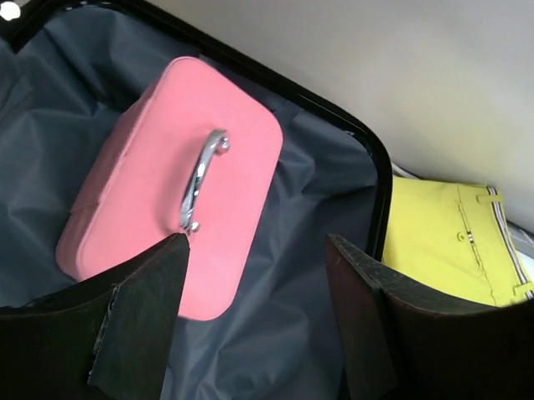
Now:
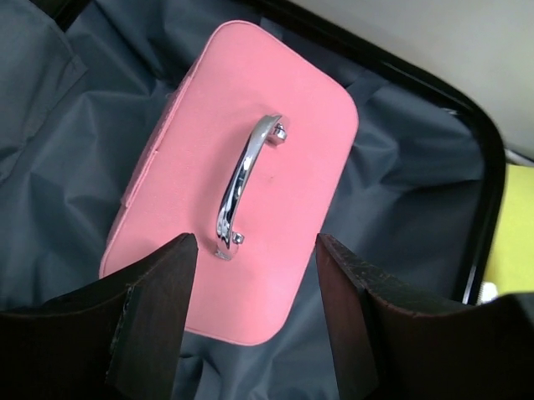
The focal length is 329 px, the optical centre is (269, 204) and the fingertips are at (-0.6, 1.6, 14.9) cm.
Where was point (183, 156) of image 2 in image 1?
[146, 161]
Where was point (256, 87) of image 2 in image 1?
[204, 109]
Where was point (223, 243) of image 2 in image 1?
[184, 232]
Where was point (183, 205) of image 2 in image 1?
[148, 201]
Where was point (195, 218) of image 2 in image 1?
[158, 212]
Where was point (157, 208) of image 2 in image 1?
[126, 204]
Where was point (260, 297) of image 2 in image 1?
[212, 278]
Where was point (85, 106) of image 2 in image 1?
[28, 123]
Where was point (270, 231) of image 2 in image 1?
[219, 222]
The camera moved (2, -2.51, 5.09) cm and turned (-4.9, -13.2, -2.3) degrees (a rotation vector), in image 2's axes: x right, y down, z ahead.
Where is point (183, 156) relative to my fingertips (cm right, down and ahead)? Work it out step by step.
Same point in image 1: (146, 161)
Lens distortion: small
With the camera's turn undone = (146, 161) rotated by (4.9, 13.2, 2.3) degrees = (228, 132)
Parallax in x = 228 - 183 = 45 px
Pixels from centre = 228 - 269 = -41 px
Depth = (focal length * move right - pixels from centre * move ahead) / parallax = (329 * 2 - (-41) * 5.09) / 45 = (658 - (-208.69)) / 45 = 866.69 / 45 = 19.3 cm
Right of the camera = (x - centre x) * depth / focal length = (183 - 269) * 19.3 / 329 = -5.0 cm
Down from the camera = (y - centre y) * depth / focal length = (156 - 204) * 19.3 / 329 = -2.8 cm
From the fingertips = (right, down, depth) - fingertips = (-5.0, -2.8, 19.3) - (-0.6, 1.6, 14.9) = (-4.4, -4.4, 4.4) cm
Between the fingers? no
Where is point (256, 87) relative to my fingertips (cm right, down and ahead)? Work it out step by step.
Same point in image 1: (204, 109)
Lens distortion: small
With the camera's turn undone = (204, 109) rotated by (4.9, 13.2, 2.3) degrees = (284, 78)
Parallax in x = 284 - 256 = 28 px
Pixels from centre = 284 - 269 = 15 px
Depth = (focal length * move right - pixels from centre * move ahead) / parallax = (329 * 2 - 15 * 5.09) / 28 = (658 - 76.35) / 28 = 581.65 / 28 = 20.8 cm
Right of the camera = (x - centre x) * depth / focal length = (256 - 269) * 20.8 / 329 = -0.8 cm
Down from the camera = (y - centre y) * depth / focal length = (87 - 204) * 20.8 / 329 = -7.4 cm
From the fingertips = (right, down, depth) - fingertips = (-0.8, -7.4, 20.8) - (-0.6, 1.6, 14.9) = (-0.2, -9.0, 5.9) cm
Between the fingers? no
